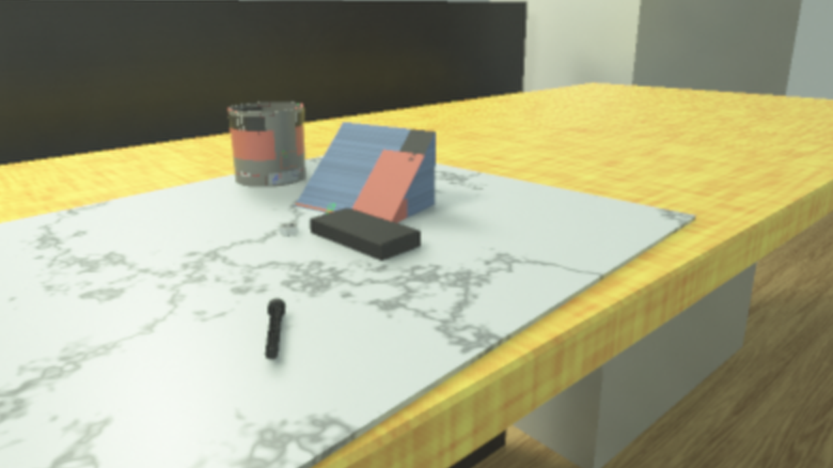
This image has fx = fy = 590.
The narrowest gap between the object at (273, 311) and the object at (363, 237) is 7 cm.
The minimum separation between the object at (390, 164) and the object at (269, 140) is 4 cm.
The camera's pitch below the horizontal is 20 deg.
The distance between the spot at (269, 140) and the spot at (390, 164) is 10 cm.
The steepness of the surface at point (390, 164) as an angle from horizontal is 42 deg.
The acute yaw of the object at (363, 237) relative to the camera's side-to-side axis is 43 deg.
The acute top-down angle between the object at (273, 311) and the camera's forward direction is 10 deg.
